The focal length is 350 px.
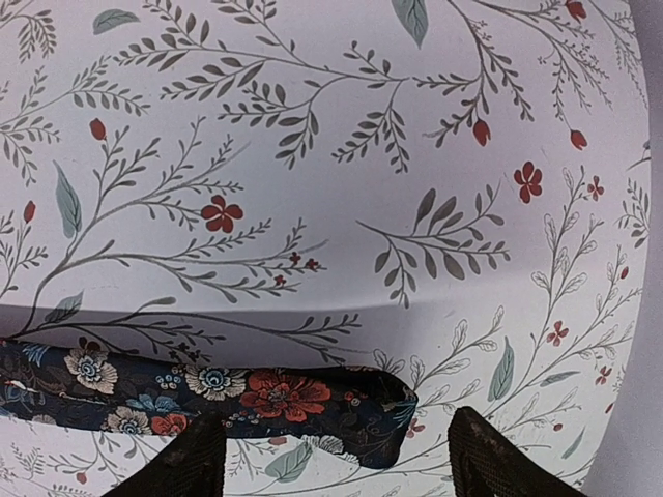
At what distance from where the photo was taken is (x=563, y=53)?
128mm

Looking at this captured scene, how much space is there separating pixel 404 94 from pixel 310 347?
105 millimetres

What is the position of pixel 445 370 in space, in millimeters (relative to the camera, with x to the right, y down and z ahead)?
(50, 55, 146)

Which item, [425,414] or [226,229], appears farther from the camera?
[425,414]

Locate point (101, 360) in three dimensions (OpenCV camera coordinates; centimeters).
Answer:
(-9.8, 4.9, 12.3)

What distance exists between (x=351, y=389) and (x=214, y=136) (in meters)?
0.110

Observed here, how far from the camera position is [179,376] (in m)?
0.127

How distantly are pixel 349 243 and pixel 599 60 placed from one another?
0.165 metres

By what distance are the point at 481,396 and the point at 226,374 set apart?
0.118m

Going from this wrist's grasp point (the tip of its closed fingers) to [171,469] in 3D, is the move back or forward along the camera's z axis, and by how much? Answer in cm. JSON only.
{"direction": "back", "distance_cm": 3.2}

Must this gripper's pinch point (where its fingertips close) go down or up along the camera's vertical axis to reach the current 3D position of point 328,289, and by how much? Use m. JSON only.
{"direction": "up", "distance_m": 0.036}

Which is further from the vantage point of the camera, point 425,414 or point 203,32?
point 425,414

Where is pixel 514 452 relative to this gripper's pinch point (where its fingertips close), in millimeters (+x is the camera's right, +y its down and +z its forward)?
(39, -6, -30)

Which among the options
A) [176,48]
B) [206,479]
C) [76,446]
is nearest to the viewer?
[206,479]

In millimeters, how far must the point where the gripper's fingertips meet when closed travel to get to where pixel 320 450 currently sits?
68

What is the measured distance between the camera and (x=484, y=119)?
0.426ft

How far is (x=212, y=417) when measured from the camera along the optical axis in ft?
0.293

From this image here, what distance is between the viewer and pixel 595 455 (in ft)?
0.579

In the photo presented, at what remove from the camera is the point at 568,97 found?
0.433 ft

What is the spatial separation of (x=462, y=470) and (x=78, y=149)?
0.177 metres

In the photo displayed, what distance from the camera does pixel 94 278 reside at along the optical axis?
123 mm

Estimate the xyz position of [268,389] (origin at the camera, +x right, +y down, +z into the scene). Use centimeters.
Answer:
(-2.5, 5.7, 13.0)

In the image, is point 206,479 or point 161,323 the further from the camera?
point 161,323

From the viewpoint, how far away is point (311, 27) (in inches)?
4.61

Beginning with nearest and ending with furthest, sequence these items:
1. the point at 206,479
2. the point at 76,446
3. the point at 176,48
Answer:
1. the point at 206,479
2. the point at 176,48
3. the point at 76,446

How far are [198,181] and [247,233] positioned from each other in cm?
2.7

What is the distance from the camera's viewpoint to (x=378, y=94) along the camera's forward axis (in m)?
0.124
